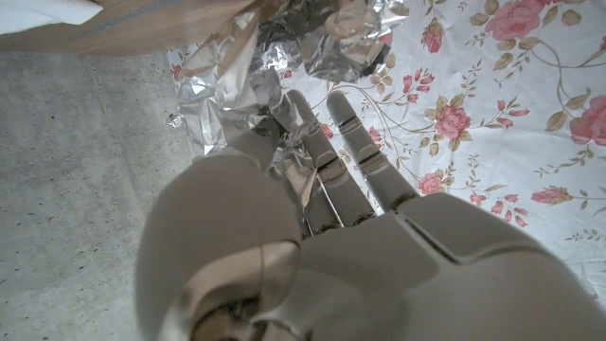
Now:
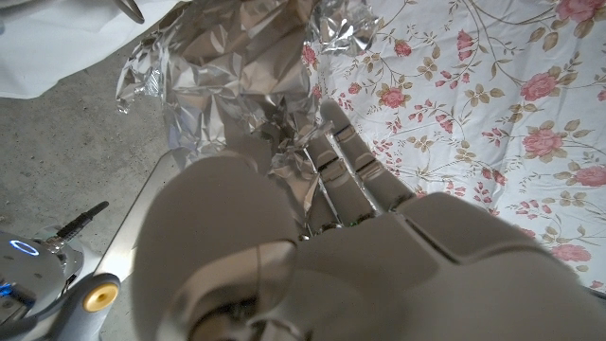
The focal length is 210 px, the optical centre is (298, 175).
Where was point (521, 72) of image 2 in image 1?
[417, 169]
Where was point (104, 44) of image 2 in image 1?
out of view
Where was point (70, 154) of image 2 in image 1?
out of view
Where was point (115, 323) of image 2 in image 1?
out of view
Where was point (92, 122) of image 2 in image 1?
out of view
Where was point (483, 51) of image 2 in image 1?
[388, 147]
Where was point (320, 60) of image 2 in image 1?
hidden
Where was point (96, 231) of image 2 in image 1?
out of view
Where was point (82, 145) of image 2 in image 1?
out of view
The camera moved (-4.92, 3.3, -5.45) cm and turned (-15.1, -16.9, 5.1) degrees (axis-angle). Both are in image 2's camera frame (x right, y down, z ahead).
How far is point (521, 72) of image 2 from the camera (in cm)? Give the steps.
Same point in image 1: (417, 169)
Lens distortion: small, but non-square pixels can throw off triangulation
Depth by eye ≈ 41.5 cm
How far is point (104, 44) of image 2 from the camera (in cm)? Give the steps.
Same point in image 1: out of view, so can't triangulate
Depth by eye ≈ 32.0 cm
